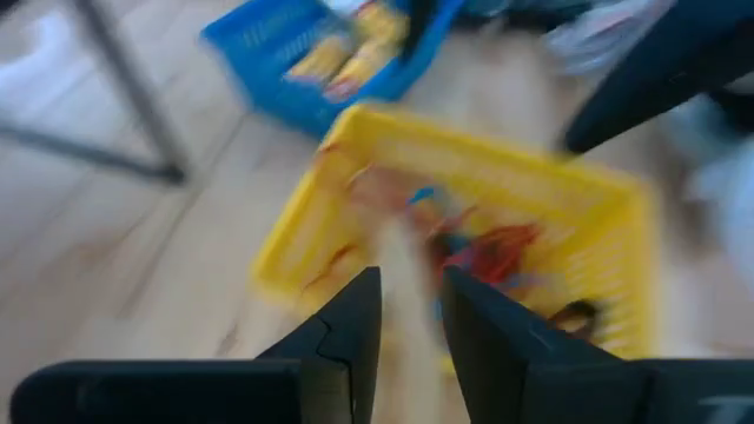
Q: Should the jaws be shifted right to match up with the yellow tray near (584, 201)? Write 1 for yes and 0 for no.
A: 1
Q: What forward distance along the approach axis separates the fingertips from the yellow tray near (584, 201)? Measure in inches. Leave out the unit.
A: 3.2
